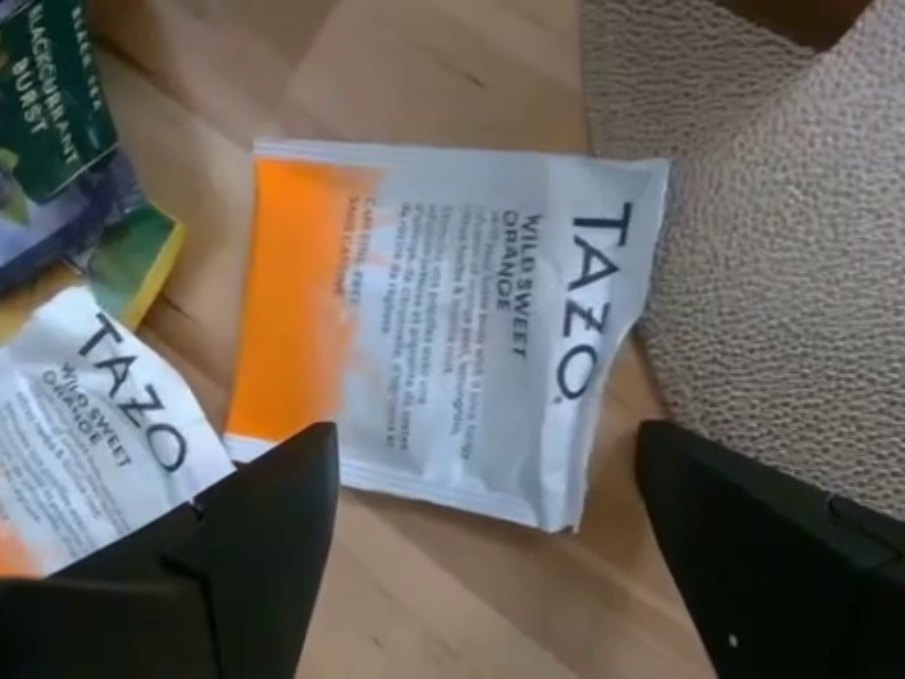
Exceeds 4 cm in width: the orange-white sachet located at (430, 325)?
Yep
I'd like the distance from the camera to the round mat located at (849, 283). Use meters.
Approx. 0.092 m
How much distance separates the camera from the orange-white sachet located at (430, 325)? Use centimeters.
Approx. 10.5 cm
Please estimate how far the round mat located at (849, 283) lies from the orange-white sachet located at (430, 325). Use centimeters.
Approx. 6.5 cm
